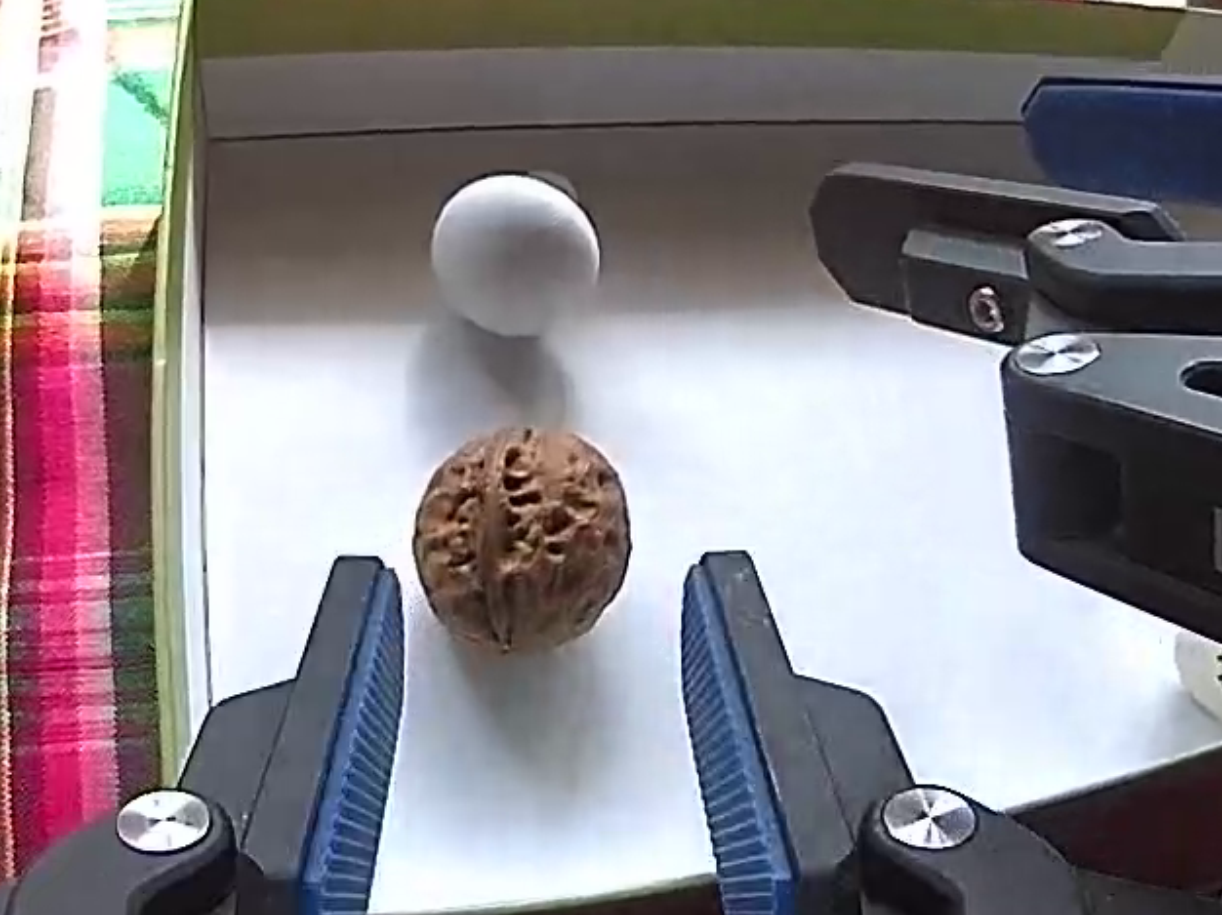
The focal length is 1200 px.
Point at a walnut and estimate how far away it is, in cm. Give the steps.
Location: (520, 521)
Edge pixels: (521, 428), (521, 650)
Apparent size = 650 − 428 = 222 px
Actual size ≈ 2.9 cm
Depth = focal length × actual size / apparent size = 1200 × 2.9 / 222 = 15.7 cm
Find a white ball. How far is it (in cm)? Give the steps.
Location: (510, 248)
Edge pixels: (432, 255), (598, 255)
Apparent size = 598 − 432 = 166 px
Actual size ≈ 2.5 cm
Depth = focal length × actual size / apparent size = 1200 × 2.5 / 166 = 18.1 cm
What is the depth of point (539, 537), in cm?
14.6
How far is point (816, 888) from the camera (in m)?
0.073
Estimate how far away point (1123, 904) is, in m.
0.071
